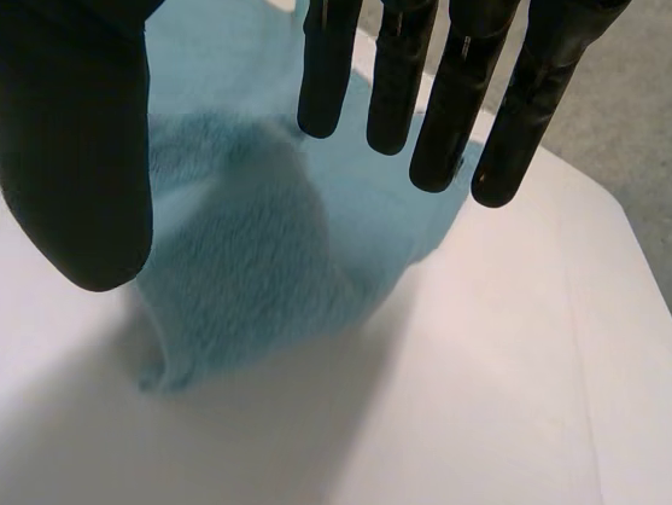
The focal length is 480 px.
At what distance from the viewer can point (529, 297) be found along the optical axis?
13.37 inches

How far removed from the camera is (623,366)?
1.082 feet

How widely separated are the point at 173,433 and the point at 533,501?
15.7 cm

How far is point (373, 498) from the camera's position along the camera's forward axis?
17.4 cm

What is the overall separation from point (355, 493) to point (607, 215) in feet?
1.774

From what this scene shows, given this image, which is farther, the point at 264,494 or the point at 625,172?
the point at 625,172

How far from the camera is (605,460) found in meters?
0.251

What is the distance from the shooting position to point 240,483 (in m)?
0.154

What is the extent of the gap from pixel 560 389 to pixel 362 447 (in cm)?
15.0

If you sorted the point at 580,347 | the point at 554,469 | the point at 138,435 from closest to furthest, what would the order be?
the point at 138,435, the point at 554,469, the point at 580,347

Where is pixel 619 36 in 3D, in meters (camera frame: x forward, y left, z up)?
(0.601, -0.359, 0.273)

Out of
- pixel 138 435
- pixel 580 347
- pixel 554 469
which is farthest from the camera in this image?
pixel 580 347

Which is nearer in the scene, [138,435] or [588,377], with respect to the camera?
[138,435]

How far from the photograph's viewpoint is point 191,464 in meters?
0.150

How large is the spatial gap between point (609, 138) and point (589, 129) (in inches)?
1.16

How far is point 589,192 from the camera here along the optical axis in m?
0.627

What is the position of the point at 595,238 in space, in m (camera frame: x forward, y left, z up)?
(0.497, -0.269, 0.015)

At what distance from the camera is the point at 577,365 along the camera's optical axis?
30.3 cm

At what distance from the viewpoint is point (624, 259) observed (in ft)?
1.624

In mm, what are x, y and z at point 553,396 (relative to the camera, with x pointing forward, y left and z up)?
(270, -122, -81)

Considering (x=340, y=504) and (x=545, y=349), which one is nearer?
(x=340, y=504)

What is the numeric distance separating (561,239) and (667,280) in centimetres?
40.6

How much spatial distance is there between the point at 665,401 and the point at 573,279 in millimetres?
108
